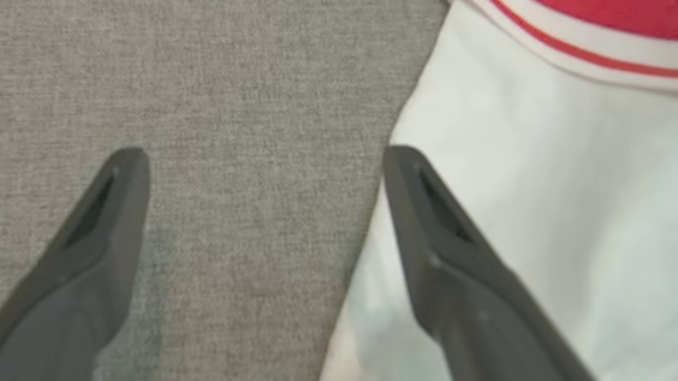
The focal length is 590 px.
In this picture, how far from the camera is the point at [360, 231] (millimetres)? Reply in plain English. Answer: The point at [360, 231] has a depth from the camera of 144 mm.
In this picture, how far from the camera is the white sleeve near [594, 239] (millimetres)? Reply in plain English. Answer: The white sleeve near [594, 239] has a depth from the camera of 136 mm.
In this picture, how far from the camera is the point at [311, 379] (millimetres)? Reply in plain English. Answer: The point at [311, 379] has a depth from the camera of 131 mm.
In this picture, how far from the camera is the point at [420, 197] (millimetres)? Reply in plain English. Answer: The point at [420, 197] has a depth from the camera of 90 mm.
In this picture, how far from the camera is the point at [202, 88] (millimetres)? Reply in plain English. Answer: The point at [202, 88] has a depth from the camera of 148 mm.
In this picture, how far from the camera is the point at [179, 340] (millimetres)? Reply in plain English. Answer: The point at [179, 340] has a depth from the camera of 127 mm.
